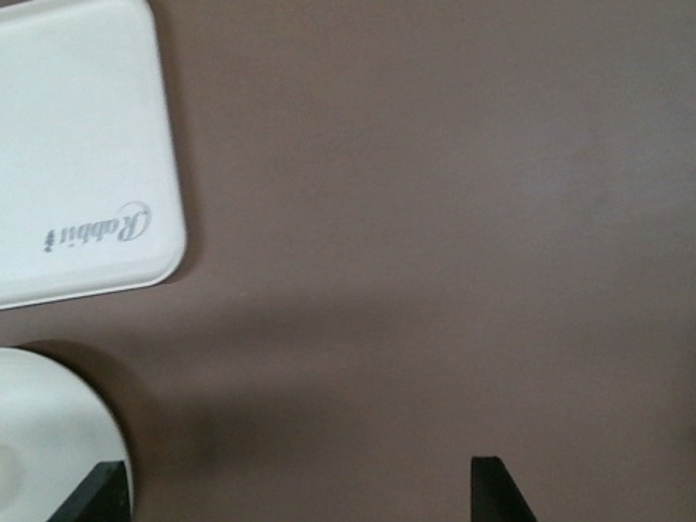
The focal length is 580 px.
Give an estimate of the distance between the point at (342,305) and the plate at pixel (21,421). Report lengths in mm.
Answer: 261
In the actual world, the point at (671,14) is how far from the point at (120,467)? Report lengths in mm.
Answer: 406
Any idea how far the point at (228,99) is from the point at (63,391)? Report lengths in mm.
Answer: 247
How far from the camera would you say the plate at pixel (21,421) is? Report lengths in mm.
Answer: 432
Of the two, the point at (671,14) and the point at (120,467), which is closest to the camera?
Answer: point at (120,467)
Distance of the point at (151,335) from the lens? Report lengths in mm.
Answer: 421
What distance is the point at (228,99) from the camera at? Report lengths in mm.
Answer: 411
distance camera the point at (63,391)
Report lengths in mm.
Answer: 424
